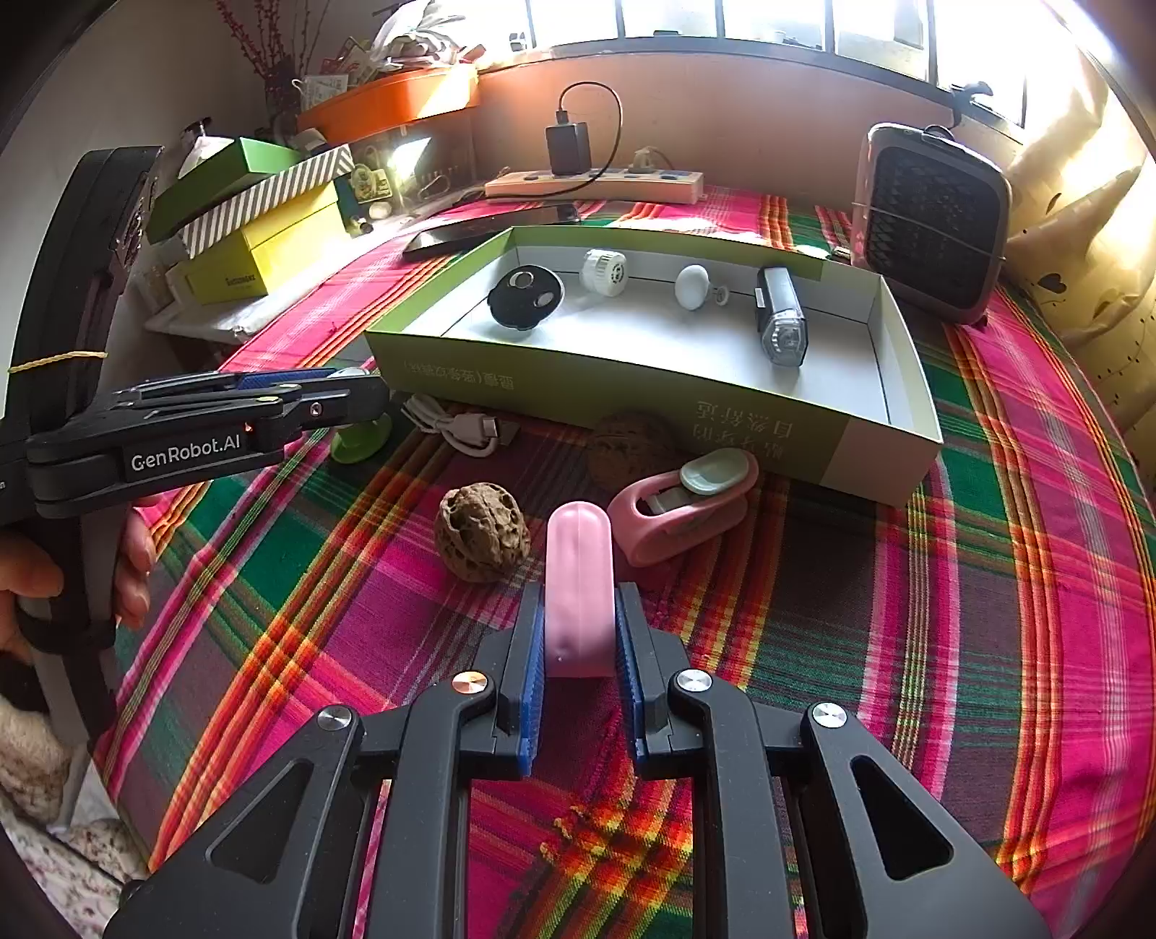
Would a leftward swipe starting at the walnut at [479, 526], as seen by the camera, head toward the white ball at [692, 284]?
no
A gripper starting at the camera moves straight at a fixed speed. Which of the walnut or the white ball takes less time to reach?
the walnut
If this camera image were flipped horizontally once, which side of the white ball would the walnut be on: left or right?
right
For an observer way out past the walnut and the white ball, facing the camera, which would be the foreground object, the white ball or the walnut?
the white ball
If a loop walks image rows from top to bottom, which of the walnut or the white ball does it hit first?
the white ball
